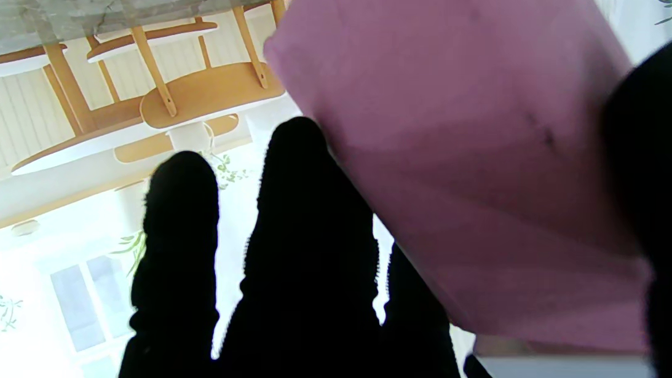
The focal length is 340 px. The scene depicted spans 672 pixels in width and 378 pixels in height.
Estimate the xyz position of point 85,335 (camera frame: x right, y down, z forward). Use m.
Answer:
(-0.282, 0.165, 0.374)

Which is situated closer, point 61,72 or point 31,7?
point 31,7

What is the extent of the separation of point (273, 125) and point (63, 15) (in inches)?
9.17

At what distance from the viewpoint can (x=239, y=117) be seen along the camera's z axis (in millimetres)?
421

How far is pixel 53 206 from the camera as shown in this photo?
0.374 meters

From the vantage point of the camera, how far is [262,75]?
1.422 feet

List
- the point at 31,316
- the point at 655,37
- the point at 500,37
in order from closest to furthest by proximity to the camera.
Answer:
the point at 500,37
the point at 31,316
the point at 655,37

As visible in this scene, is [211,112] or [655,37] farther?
[655,37]

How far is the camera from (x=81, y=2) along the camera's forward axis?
29.4cm

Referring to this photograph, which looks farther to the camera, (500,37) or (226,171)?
(226,171)

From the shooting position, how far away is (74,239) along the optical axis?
14.82 inches

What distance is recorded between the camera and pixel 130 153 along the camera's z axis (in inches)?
15.33

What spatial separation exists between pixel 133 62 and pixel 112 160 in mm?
121

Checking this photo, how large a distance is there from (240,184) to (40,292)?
9.79 inches

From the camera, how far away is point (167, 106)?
1.317ft

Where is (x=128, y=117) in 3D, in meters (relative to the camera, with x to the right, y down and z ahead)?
(-0.247, -0.085, 0.391)

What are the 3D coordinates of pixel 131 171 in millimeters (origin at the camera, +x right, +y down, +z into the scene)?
(-240, -20, 389)

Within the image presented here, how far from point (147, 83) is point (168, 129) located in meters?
0.063

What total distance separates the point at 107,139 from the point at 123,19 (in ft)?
0.448

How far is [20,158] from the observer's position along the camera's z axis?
37.0cm

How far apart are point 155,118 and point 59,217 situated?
0.154 m

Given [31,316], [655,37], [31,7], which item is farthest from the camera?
[655,37]

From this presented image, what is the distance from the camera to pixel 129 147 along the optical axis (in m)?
0.390
